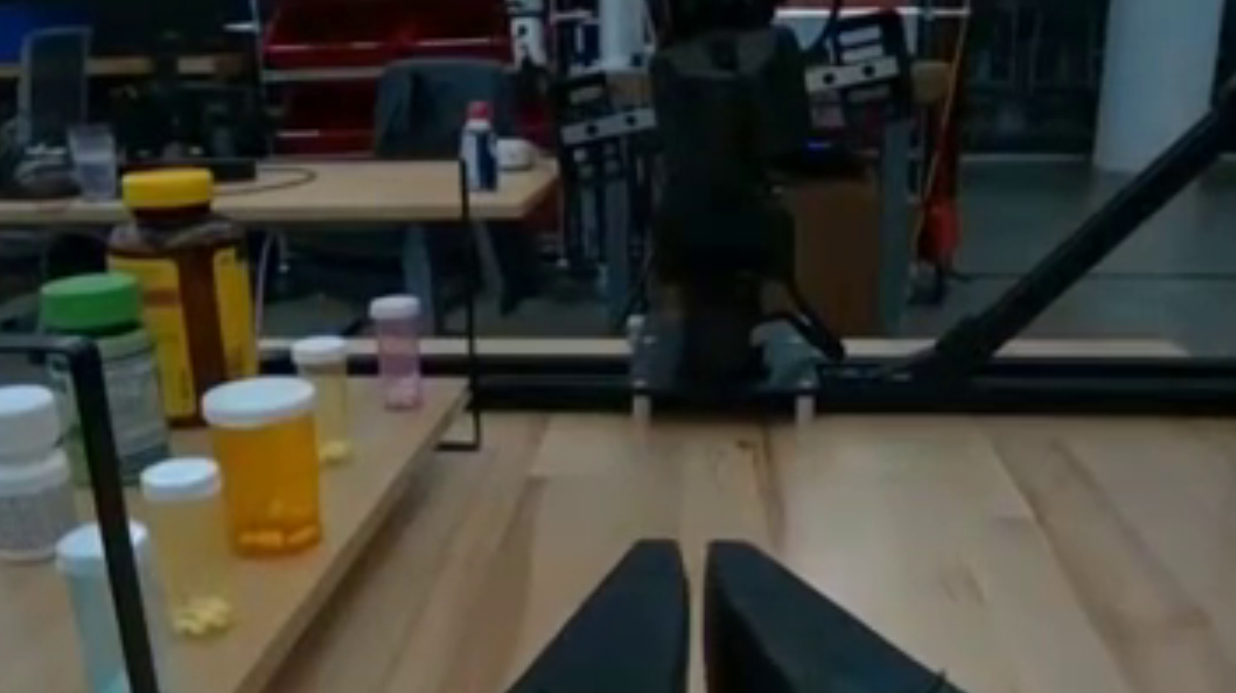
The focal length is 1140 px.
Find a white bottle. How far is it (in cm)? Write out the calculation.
Position in the image: (12, 411)
Opposite edges: (7, 386), (39, 558)
Apparent size = √((39 - 7)² + (558 - 386)²) = 175 px
True size ≈ 7.2 cm
Depth = focal length · true size / apparent size = 1140 · 7.2 / 175 = 46.9 cm
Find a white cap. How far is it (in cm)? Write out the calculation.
Position in the image: (253, 400)
Opposite edges: (204, 404), (313, 404)
Apparent size = 313 - 204 = 109 px
True size ≈ 4.3 cm
Depth = focal length · true size / apparent size = 1140 · 4.3 / 109 = 45.0 cm
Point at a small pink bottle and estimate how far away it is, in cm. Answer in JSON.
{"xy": [393, 309], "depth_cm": 63.1}
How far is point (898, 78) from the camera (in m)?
0.560
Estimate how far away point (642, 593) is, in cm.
9.3
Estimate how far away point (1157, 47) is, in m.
5.098
